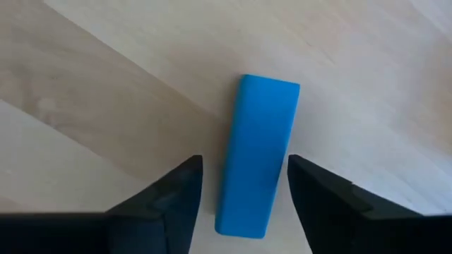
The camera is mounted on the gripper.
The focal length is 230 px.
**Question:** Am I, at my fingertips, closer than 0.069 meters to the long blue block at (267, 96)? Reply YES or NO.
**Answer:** YES

